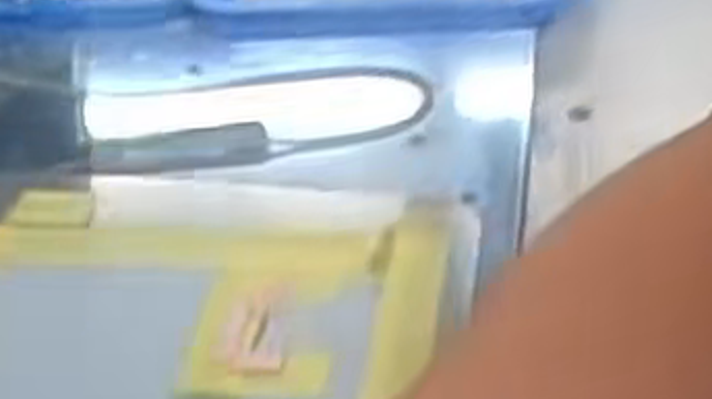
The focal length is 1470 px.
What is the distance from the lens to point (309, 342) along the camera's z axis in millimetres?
578

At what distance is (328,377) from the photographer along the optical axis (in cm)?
56.7

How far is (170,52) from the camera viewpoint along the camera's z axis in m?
0.754

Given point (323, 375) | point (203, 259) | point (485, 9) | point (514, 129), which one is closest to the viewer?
point (323, 375)

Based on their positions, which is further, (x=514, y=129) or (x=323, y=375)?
(x=514, y=129)

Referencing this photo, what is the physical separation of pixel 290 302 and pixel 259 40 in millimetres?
208

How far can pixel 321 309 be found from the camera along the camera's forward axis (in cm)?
59.2

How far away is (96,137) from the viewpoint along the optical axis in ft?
2.299

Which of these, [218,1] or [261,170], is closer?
[261,170]

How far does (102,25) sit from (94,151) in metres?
0.112

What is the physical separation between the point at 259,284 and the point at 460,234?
86 mm

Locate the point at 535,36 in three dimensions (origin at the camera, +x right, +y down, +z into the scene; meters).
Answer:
(0.091, -0.083, 0.744)

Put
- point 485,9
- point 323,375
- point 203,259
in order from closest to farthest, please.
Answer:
point 323,375, point 203,259, point 485,9

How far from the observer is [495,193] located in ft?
2.063

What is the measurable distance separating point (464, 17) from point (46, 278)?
27.8 cm

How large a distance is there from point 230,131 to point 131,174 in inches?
2.10

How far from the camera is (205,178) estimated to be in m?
0.671

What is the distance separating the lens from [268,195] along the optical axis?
0.654 metres

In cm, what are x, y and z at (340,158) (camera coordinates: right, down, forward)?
(-0.7, -1.9, 67.9)

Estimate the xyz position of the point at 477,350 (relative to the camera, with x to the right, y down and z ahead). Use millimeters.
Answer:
(33, 41, 397)

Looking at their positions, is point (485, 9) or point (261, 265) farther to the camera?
point (485, 9)

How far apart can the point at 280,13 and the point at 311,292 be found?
223 millimetres

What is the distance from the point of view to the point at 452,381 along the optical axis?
0.387 metres
